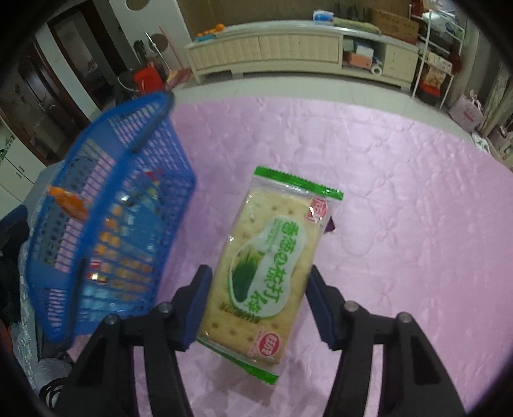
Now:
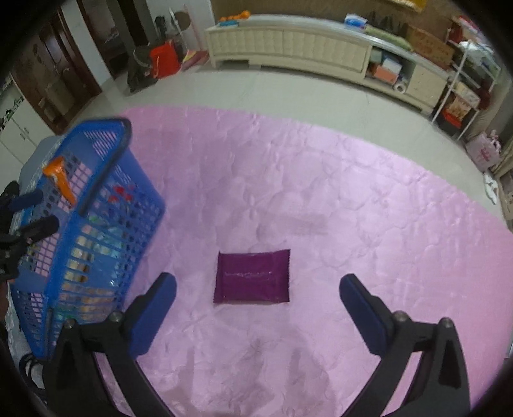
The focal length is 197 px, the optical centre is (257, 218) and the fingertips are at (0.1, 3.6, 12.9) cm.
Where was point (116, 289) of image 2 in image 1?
[154, 258]
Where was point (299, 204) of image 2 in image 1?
[319, 154]
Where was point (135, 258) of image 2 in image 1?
[171, 228]
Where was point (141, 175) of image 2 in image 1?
[173, 147]
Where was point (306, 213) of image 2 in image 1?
[327, 159]
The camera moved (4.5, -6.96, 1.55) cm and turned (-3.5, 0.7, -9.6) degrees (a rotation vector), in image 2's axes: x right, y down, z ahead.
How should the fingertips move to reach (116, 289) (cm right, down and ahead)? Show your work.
In image 1: (154, 258)
Lens distortion: too large to triangulate
Depth ≈ 17.5 cm
Right of the camera ≈ -16.5 cm
Down from the camera ≈ 8.4 cm
Offset = (right, down, depth) − fingertips = (-16.5, 8.4, 17.5) − (0.1, 3.6, 12.9) = (-16.6, 4.8, 4.6) cm
Is that point where the fingertips would close? no
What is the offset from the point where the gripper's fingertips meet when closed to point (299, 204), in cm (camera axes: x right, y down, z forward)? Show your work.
In image 1: (319, 154)
Lens distortion: too large to triangulate
Depth ≈ 22.4 cm
Right of the camera = (x − centre x) × depth / focal length = (299 − 257) × 22.4 / 197 = 4.8 cm
Down from the camera = (y − centre y) × depth / focal length = (204 − 218) × 22.4 / 197 = -1.6 cm
Offset = (right, down, depth) − fingertips = (4.8, -1.6, 22.4) − (0.1, 3.6, 12.9) = (4.7, -5.2, 9.5) cm
Is that point where the fingertips would close? no
